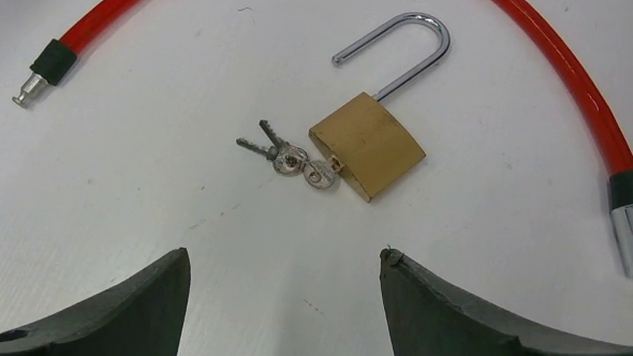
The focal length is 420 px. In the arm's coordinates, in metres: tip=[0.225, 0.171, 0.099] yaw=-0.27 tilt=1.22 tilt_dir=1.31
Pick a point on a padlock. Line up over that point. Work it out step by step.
Padlock: at (362, 138)
Spot straight below the gripper: (288, 291)
Gap right in the image ≈ 0.043 m
Gap up in the image ≈ 0.087 m
Image right, in the arm's axes = (cos(yaw), sin(yaw)) = (cos(-0.27), sin(-0.27)) = (0.964, -0.267)
Image up, in the arm's axes = (-sin(yaw), cos(yaw)) = (0.267, 0.964)
Move = gap right × image right + gap up × image up = 0.043 × (0.964, -0.267) + 0.087 × (0.267, 0.964) = (0.065, 0.072) m
Target = tip + move = (0.225, 0.171) + (0.065, 0.072) = (0.290, 0.243) m
Distance to move = √(0.065² + 0.072²) = 0.097 m
Lined up already (within 0.02 m)? 0.097 ≥ 0.02, so no
